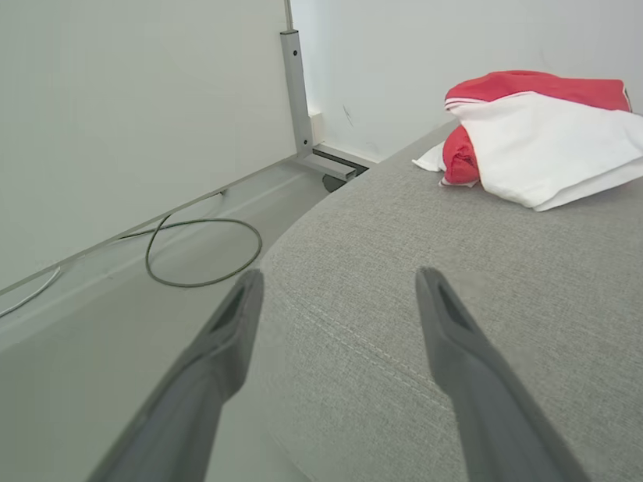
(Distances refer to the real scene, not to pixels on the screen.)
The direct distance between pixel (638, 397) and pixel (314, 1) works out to 95.9 cm.
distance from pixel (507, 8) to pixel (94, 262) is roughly 95.0 cm
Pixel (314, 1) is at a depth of 88.4 cm.
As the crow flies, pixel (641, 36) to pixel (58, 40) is 91.4 cm.
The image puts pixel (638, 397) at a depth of 17.8 cm.
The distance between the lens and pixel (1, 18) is 57.5 cm.
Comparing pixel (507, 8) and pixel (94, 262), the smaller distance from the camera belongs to pixel (507, 8).
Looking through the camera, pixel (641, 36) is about 55.1 cm away.
